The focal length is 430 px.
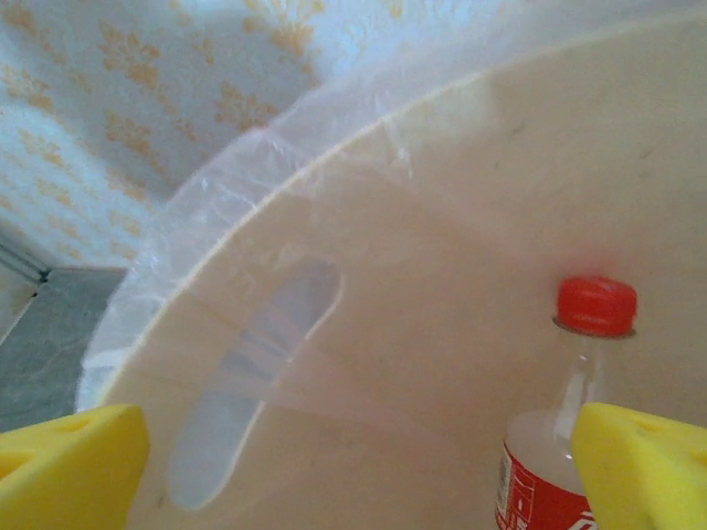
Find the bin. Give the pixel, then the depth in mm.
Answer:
(464, 221), 153 mm

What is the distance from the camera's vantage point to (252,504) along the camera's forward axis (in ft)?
0.454

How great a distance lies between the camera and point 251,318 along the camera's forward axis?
0.130m

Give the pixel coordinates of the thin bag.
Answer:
[200, 221]

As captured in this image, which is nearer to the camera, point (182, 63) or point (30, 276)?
point (182, 63)

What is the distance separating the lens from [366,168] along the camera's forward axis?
13.2cm

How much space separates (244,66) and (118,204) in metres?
0.310

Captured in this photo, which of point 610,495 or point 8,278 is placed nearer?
point 610,495

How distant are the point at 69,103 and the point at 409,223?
0.398 meters

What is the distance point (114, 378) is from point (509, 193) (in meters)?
0.132

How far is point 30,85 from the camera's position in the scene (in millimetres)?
387

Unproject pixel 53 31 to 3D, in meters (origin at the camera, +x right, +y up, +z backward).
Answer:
(-0.233, 0.176, -0.328)

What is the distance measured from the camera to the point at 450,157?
0.452 feet

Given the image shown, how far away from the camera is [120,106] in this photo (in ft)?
1.232

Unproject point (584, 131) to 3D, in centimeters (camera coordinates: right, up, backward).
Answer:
(7.2, 4.1, -13.5)

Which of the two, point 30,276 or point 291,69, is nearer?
point 291,69

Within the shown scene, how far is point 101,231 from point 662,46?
65.5cm

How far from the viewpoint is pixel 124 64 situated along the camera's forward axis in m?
0.334

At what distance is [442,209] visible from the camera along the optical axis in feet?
0.485

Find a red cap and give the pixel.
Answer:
(595,306)
